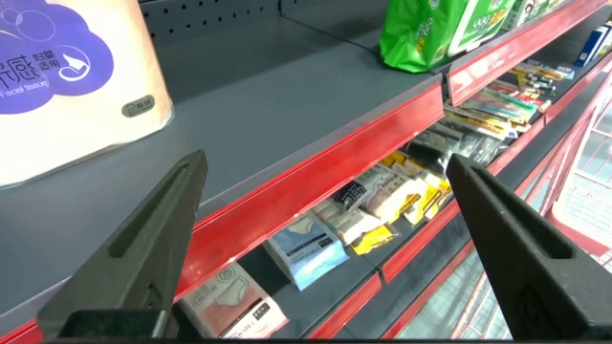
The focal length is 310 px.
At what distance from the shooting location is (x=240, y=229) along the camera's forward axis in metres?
0.226

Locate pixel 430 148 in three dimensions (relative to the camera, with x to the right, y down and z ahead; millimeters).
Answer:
(330, -71, 819)

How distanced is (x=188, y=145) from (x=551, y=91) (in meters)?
1.316

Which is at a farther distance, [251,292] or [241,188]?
[251,292]

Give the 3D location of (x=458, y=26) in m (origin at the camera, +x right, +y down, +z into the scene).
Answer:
(0.161, -0.157, 0.325)

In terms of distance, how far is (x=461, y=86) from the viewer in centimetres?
36.8

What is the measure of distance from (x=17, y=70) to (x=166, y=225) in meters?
0.191

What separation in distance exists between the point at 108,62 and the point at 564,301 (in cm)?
27.4

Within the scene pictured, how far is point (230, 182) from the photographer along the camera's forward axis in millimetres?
228

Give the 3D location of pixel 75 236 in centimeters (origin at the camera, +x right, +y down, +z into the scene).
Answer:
(-14.8, 3.9, 19.8)

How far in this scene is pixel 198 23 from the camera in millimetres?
445

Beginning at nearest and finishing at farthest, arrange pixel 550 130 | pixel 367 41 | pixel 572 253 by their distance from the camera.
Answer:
pixel 572 253
pixel 367 41
pixel 550 130

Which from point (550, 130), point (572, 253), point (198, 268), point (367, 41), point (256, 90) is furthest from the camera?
point (550, 130)

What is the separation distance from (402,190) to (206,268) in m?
0.558

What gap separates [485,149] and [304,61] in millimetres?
675

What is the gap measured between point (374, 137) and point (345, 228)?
386mm

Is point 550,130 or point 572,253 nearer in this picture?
point 572,253

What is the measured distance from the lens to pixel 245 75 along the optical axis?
1.171 feet

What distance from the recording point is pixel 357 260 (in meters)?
0.643

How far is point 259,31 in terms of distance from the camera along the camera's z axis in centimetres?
46.5

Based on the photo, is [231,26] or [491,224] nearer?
[491,224]

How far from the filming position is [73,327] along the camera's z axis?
6.0 centimetres

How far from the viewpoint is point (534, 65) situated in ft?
3.968
